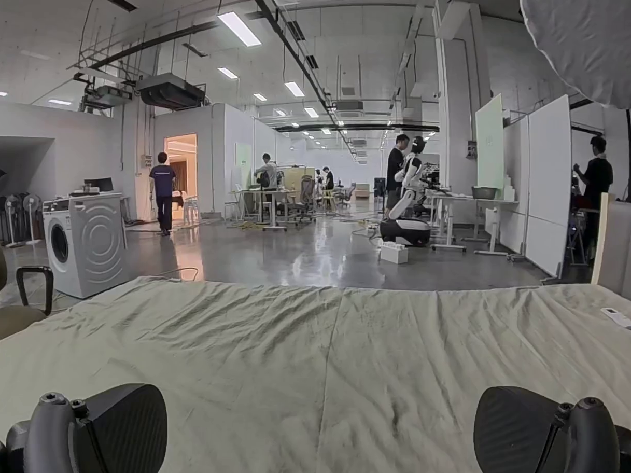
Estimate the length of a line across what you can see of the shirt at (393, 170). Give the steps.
True span: about 64.4 cm
Endpoints: (391, 190), (397, 148)
Apparent span = sqrt((397 - 391)^2 + (190 - 148)^2) = 42 px
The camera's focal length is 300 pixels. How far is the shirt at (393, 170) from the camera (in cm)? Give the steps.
Depth = focal length * true span / apparent span = 300 * 64.4 / 42 = 460.0 cm
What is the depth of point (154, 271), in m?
3.05
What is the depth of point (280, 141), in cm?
740.4
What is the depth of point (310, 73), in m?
6.92
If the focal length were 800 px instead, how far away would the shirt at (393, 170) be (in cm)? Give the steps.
Depth = focal length * true span / apparent span = 800 * 64.4 / 42 = 1226.7 cm
